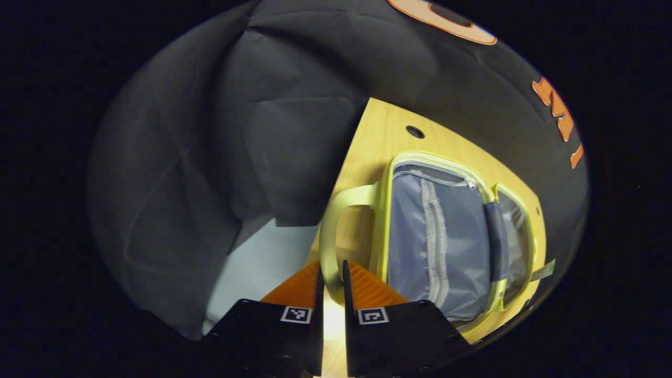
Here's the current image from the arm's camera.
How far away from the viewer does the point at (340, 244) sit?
18.1 centimeters
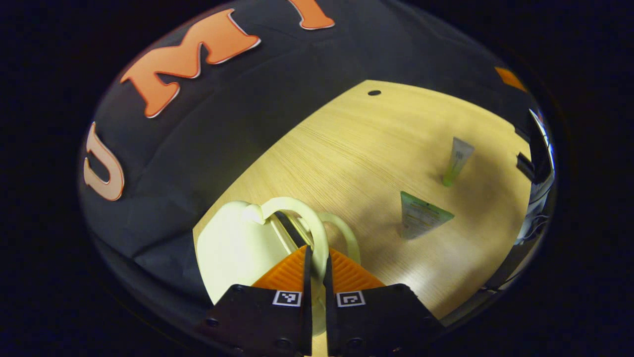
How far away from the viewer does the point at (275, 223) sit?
15.7 centimeters
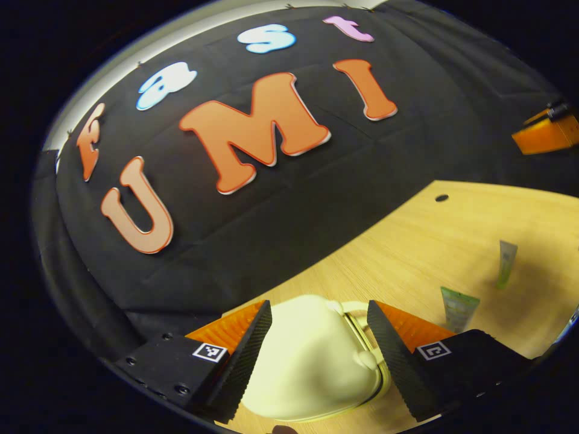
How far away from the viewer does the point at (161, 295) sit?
58.5 centimeters
